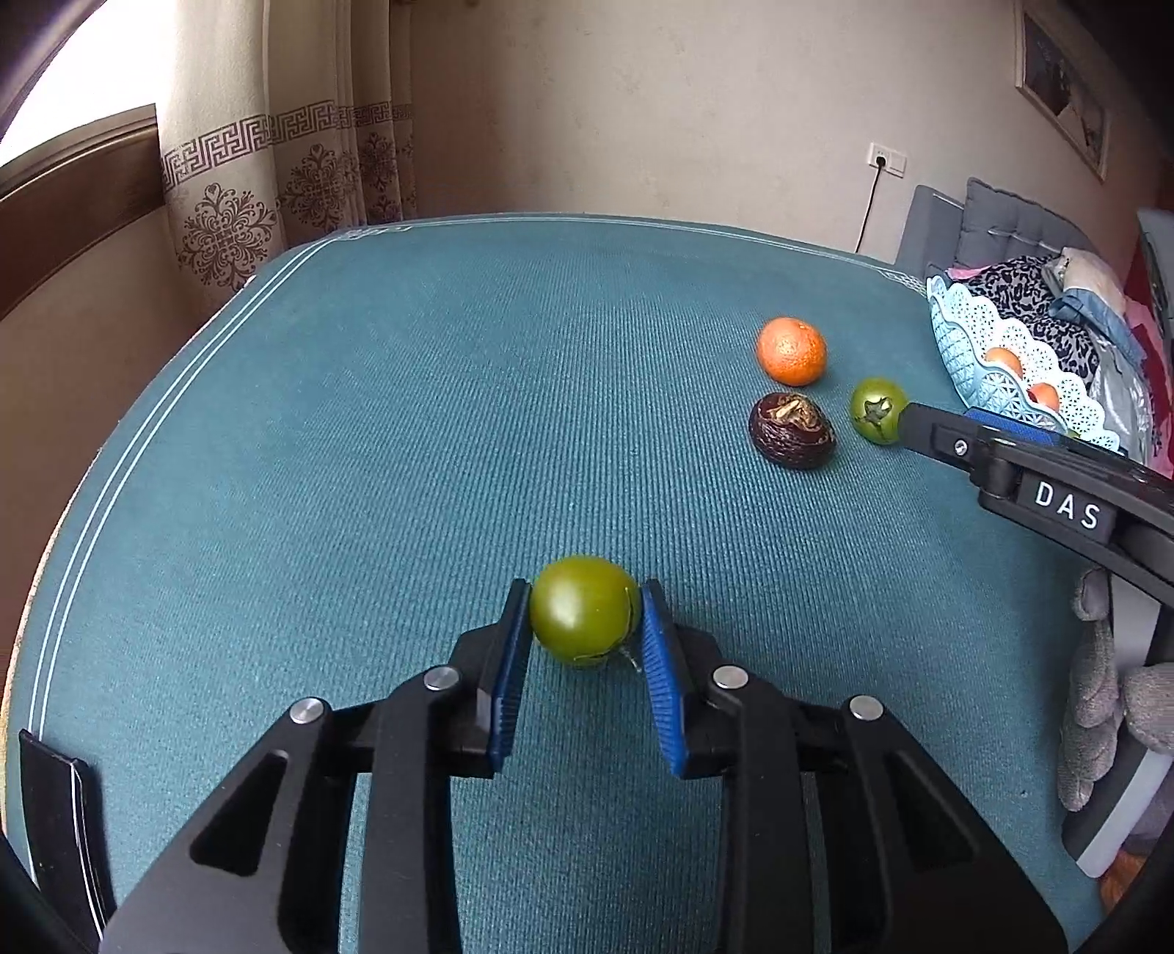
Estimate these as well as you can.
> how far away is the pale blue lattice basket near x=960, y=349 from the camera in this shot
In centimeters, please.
About 20.6cm
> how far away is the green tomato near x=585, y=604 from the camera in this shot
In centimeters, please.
About 10.5cm
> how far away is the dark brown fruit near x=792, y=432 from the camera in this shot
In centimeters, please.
About 17.5cm
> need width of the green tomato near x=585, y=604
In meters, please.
About 0.028m
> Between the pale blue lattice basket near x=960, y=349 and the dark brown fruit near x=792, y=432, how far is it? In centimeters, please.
About 17.2cm
